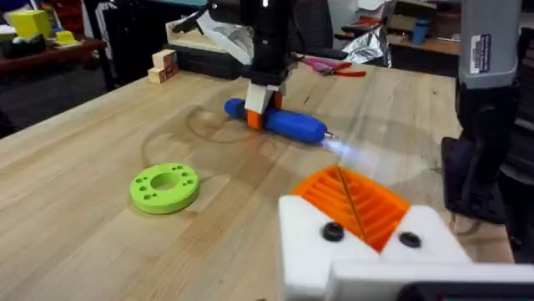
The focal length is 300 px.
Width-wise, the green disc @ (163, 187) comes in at 87mm.
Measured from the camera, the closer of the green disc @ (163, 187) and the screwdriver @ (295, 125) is the green disc.
